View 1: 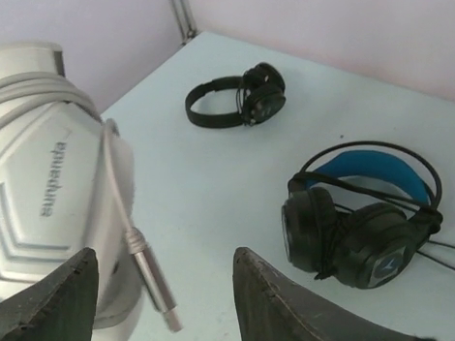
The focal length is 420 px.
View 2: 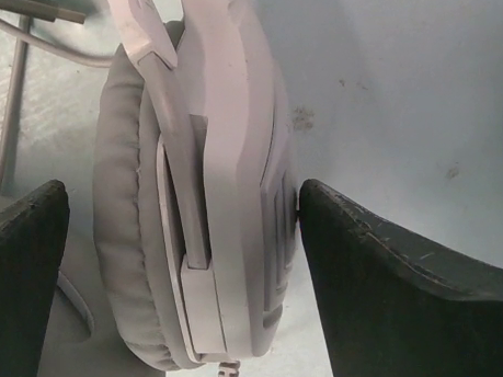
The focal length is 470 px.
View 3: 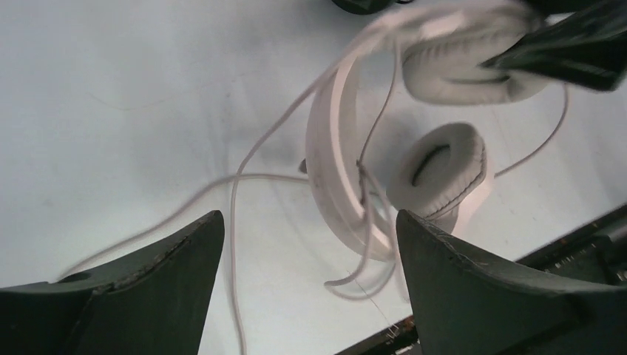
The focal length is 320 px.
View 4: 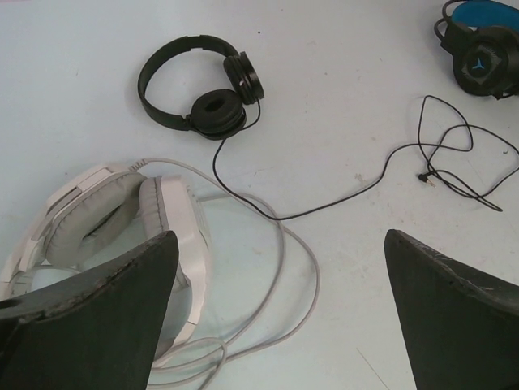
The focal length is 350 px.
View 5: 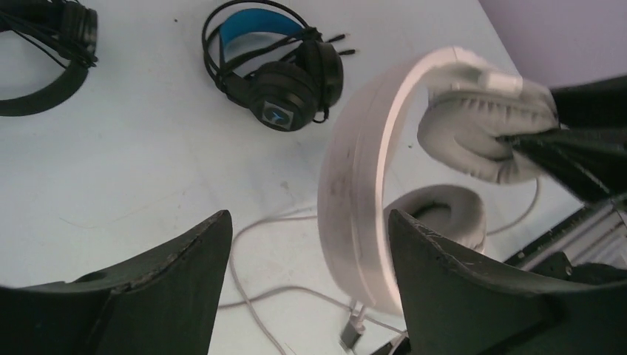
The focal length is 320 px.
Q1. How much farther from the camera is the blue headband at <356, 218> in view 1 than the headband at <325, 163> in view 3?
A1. 24.4 cm

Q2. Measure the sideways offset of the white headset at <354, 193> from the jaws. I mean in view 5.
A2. Right 2.3 cm

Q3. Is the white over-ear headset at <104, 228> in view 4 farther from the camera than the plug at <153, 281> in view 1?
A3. Yes

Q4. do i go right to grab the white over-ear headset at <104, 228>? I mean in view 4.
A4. No

